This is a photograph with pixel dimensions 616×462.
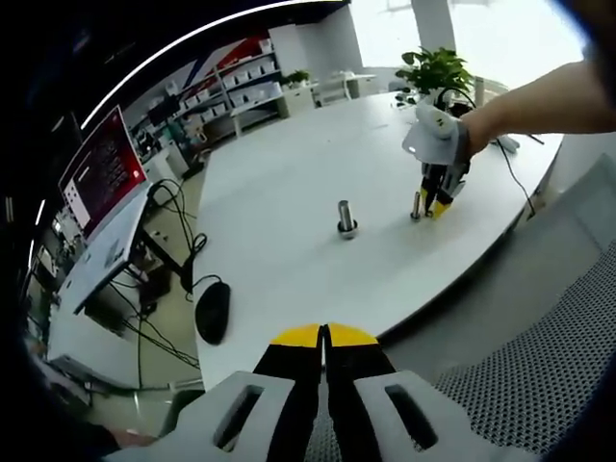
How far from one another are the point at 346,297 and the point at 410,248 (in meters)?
0.129

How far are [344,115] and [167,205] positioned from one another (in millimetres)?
3338

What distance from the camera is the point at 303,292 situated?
11.72 inches

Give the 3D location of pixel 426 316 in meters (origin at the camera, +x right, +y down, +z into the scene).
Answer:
(0.146, 0.114, 0.234)

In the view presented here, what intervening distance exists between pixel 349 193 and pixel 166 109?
407.6 cm

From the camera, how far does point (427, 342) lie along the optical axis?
8.21 inches

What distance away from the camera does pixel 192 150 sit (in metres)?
3.432

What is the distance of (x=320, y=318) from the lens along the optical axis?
26.4 cm

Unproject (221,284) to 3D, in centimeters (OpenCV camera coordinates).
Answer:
(-17.5, 9.1, 32.5)

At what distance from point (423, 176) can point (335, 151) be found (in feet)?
1.146

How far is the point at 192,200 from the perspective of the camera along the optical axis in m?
2.513

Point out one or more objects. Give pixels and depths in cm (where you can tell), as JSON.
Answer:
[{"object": "monitor", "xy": [101, 173]}, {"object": "black mouse", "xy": [213, 311], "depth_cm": 27.5}, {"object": "white table", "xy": [279, 192], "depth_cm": 49.7}, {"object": "threaded metal stud", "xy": [346, 217], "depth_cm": 32.1}, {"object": "potted plant", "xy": [438, 67]}]

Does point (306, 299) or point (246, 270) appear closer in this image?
point (306, 299)

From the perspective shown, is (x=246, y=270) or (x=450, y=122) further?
(x=246, y=270)

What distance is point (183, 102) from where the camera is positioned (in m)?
3.486

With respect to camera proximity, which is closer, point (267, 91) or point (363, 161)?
point (363, 161)

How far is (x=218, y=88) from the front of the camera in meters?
3.673

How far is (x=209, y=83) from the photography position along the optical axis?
11.491 ft
